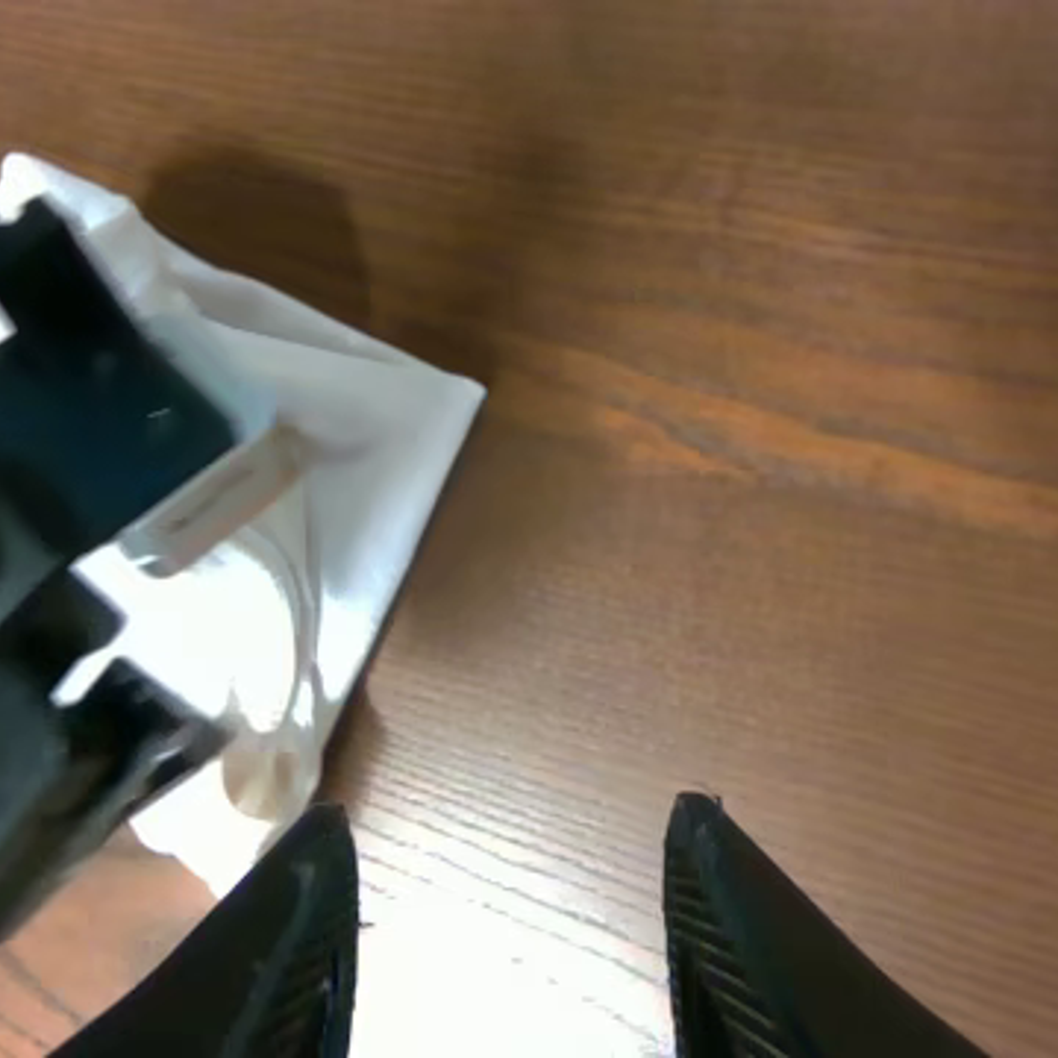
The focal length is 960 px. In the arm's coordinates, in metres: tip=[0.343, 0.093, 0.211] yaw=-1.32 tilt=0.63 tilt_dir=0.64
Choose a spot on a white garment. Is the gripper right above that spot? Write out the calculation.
White garment: at (357, 442)
Where the gripper would land: (690, 734)
Offset right in the picture ~ -0.116 m
Offset up in the picture ~ 0.102 m
Picture right, in the arm's axes = (cos(yaw), sin(yaw)) = (cos(-1.32), sin(-1.32)) = (0.248, -0.969)
Picture up, in the arm's axes = (-sin(yaw), cos(yaw)) = (0.969, 0.248)
Move = offset right * picture right + offset up * picture up = -0.116 * (0.248, -0.969) + 0.102 * (0.969, 0.248) = (0.070, 0.138) m
Goal = tip + move = (0.343, 0.093) + (0.070, 0.138) = (0.413, 0.231) m
Length of the move = sqrt(0.070**2 + 0.138**2) = 0.155 m
Lined up (within 0.02 m)? 0.155 >= 0.02, so no
